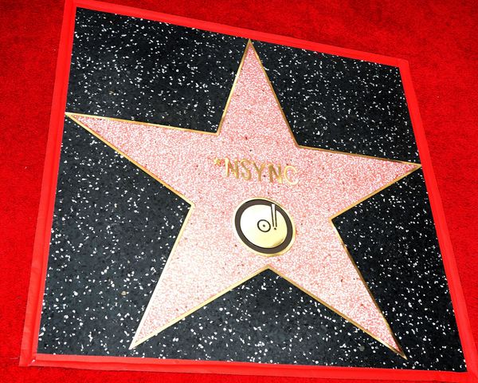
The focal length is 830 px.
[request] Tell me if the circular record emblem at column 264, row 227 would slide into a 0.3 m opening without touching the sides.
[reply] yes
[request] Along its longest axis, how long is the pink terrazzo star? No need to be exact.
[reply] 0.8 m
